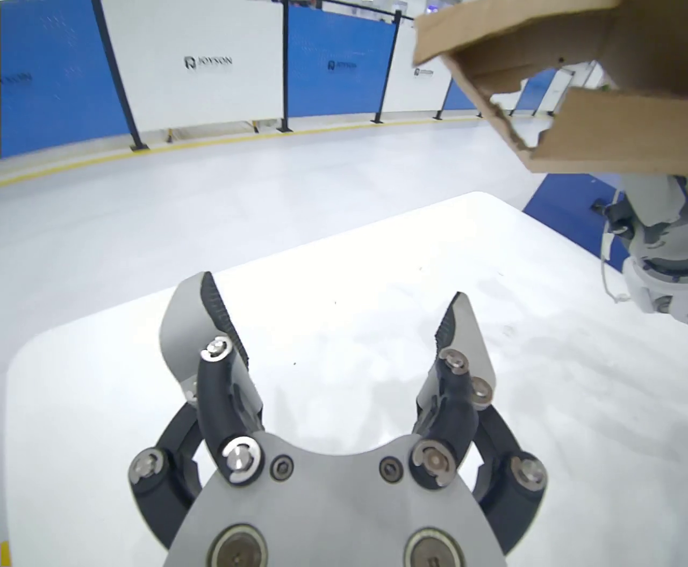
**Question:** What's the distance from my viewpoint to the point at column 505, row 415 in mm?
**Answer:** Its depth is about 295 mm.

**Question:** Which one is deeper in the image, the point at column 345, row 78 or the point at column 399, row 186?
**Answer:** The point at column 345, row 78 is more distant.

**Question:** Need the camera-distance difference: the point at column 216, row 70 minus the point at column 502, row 393. Give it in mm.
**Answer:** That's about 1789 mm.

